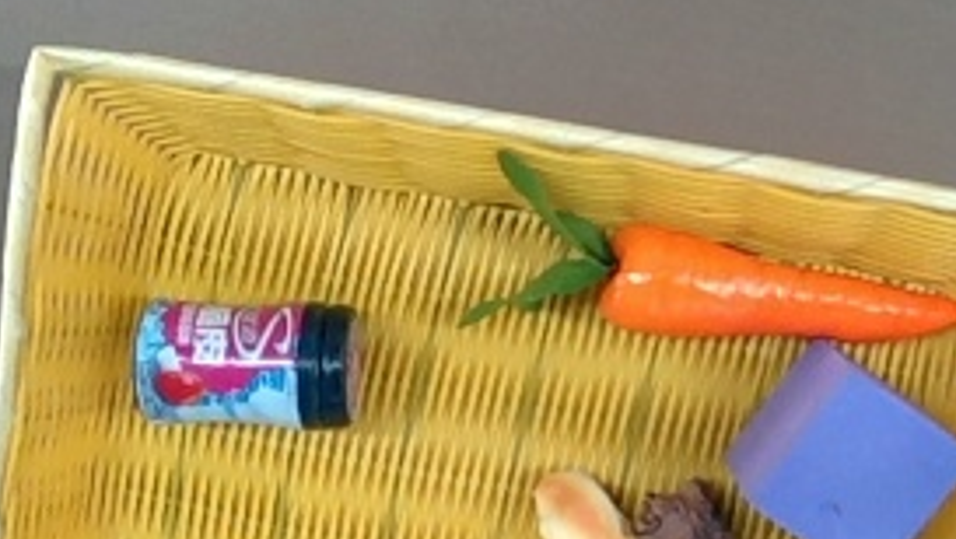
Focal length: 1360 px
> Moving sideways at a steady speed, the small can at pixel [236, 365] would exit the picture quickest by heading which way, left or right? Format: JSON
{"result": "left"}
> Was the camera aimed too far left to have the small can at pixel [236, 365] centred? Format: JSON
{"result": "no"}
